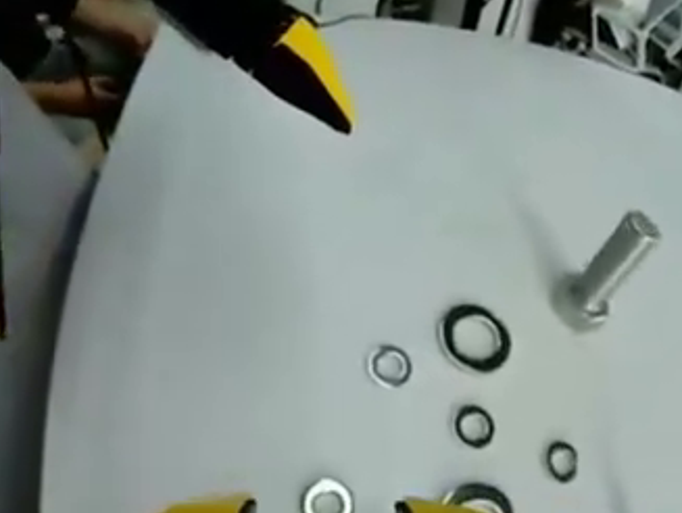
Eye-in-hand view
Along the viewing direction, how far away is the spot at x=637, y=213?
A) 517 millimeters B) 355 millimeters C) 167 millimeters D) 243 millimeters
C) 167 millimeters
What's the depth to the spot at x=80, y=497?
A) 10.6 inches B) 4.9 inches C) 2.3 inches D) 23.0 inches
B) 4.9 inches
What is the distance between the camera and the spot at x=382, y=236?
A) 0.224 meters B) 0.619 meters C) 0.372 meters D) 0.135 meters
A) 0.224 meters
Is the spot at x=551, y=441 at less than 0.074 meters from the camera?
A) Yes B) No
B) No
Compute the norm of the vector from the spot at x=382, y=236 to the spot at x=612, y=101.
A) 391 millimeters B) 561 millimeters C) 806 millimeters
A) 391 millimeters
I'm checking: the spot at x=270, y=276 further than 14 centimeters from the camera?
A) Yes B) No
A) Yes
